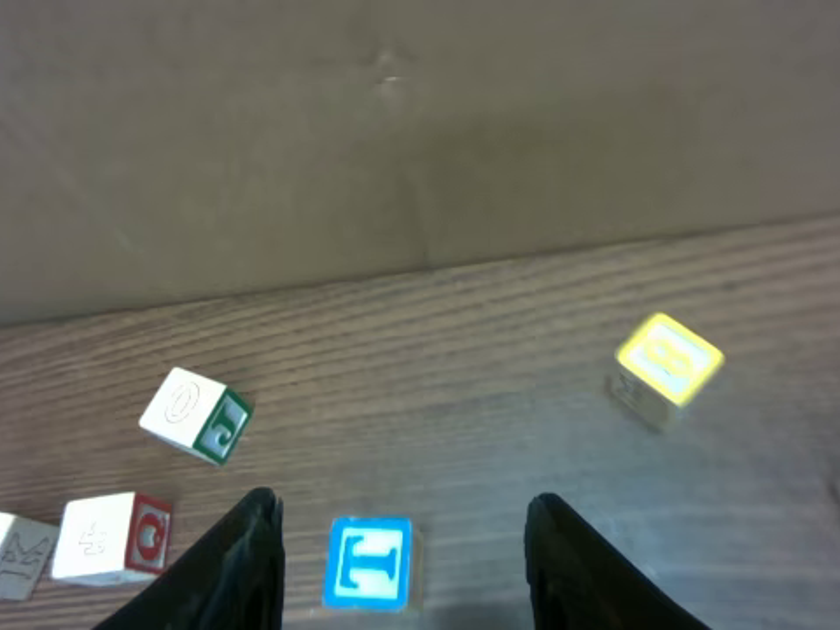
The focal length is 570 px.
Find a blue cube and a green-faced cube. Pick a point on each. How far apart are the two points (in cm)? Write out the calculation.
Blue cube: at (366, 585), depth ≈ 19.2 cm
Green-faced cube: at (196, 413), depth ≈ 24.0 cm
Difference in the image plane ≈ 9.1 cm
Depth difference = 24.0 − 19.2 = 4.8 cm
Straight-line distance = √(difference in the image plane² + depth difference²) = √(9.1² + 4.8²) = 10.3 cm
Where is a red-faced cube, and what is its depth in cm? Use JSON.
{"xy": [111, 553], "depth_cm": 21.4}
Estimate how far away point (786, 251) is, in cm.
26.5
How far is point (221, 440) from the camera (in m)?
0.250
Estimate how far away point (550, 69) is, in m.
0.190
